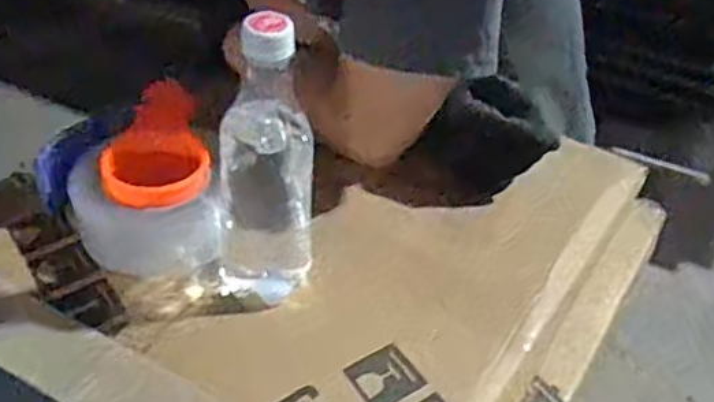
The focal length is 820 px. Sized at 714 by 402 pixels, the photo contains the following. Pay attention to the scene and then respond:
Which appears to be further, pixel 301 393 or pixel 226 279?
pixel 226 279

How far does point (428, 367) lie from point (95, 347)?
224 millimetres

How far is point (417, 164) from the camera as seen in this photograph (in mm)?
700

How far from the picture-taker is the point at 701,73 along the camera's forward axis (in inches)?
64.93

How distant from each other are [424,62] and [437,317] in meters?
0.192

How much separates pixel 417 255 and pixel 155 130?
0.781ft

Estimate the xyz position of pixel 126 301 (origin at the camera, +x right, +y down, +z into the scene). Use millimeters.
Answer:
(-169, 74, 601)

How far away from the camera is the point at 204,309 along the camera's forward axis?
579 mm

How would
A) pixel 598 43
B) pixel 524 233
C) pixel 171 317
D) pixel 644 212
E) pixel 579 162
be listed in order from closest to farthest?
1. pixel 171 317
2. pixel 524 233
3. pixel 579 162
4. pixel 644 212
5. pixel 598 43

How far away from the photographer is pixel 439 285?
614mm

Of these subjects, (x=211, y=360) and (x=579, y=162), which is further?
(x=579, y=162)

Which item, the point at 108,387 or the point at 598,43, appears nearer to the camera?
the point at 108,387

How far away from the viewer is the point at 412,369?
1.802 feet

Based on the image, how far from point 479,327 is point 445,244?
0.088m

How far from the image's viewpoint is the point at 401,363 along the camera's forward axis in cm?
55.3

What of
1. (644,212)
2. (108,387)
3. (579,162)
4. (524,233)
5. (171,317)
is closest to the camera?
(108,387)

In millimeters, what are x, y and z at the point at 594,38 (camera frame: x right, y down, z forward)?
(524, -358, 1798)

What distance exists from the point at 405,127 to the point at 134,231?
275mm

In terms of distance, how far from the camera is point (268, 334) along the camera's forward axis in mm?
565

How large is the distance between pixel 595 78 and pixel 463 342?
1406mm

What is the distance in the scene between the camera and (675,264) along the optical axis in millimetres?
1767

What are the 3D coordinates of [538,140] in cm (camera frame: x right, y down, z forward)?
(14.4, -4.8, 64.9)

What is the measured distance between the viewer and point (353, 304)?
596mm
